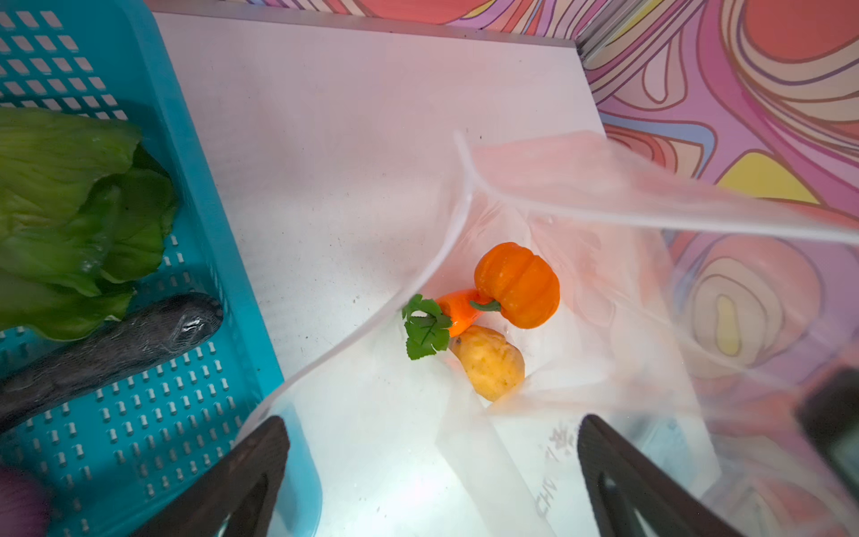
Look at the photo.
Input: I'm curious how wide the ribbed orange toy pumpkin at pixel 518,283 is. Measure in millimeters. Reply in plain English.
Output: In reality, the ribbed orange toy pumpkin at pixel 518,283 is 80mm wide.
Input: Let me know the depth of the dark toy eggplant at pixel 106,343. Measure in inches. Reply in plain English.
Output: The estimated depth of the dark toy eggplant at pixel 106,343 from the camera is 7.9in.
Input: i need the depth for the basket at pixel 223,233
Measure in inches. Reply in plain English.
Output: Seen from the camera, the basket at pixel 223,233 lies at a depth of 7.1in.
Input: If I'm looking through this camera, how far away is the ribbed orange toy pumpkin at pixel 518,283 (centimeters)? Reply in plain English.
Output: From where the picture was taken, the ribbed orange toy pumpkin at pixel 518,283 is about 26.7cm away.
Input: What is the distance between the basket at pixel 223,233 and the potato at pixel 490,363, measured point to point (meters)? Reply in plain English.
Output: Measured point to point, the basket at pixel 223,233 and the potato at pixel 490,363 are 0.234m apart.
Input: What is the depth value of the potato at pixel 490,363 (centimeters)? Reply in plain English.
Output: The potato at pixel 490,363 lies at roughly 28.4cm from the camera.
